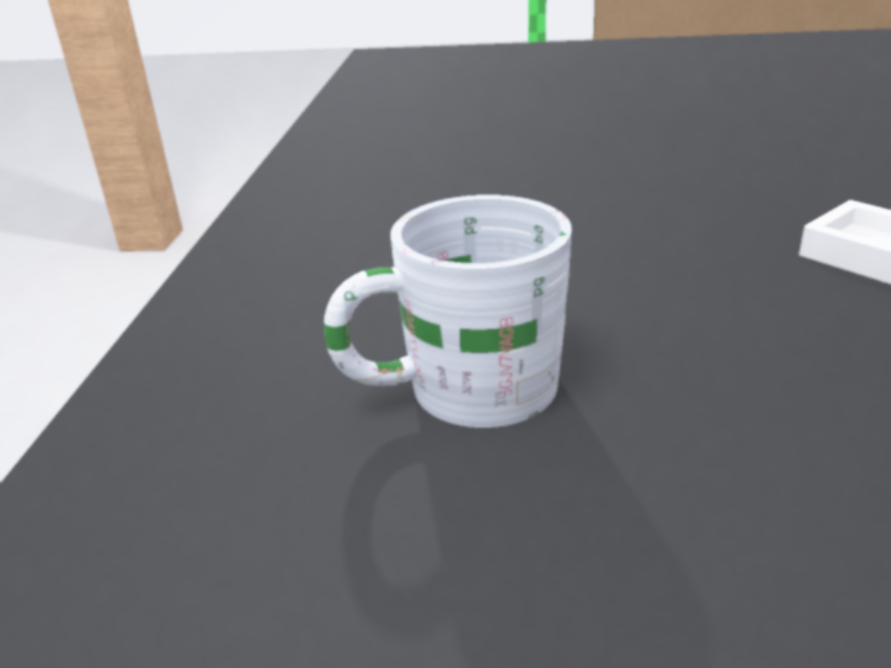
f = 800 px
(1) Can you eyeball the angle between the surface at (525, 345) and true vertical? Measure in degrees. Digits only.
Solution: 3
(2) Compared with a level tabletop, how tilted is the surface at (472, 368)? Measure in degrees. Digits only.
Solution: 86
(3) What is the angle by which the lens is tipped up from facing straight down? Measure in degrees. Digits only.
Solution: 59
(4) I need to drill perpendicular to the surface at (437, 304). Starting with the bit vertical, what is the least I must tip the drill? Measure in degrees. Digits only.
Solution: 88
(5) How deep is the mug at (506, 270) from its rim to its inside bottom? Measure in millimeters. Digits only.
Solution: 74
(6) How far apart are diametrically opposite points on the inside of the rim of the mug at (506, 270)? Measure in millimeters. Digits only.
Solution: 65
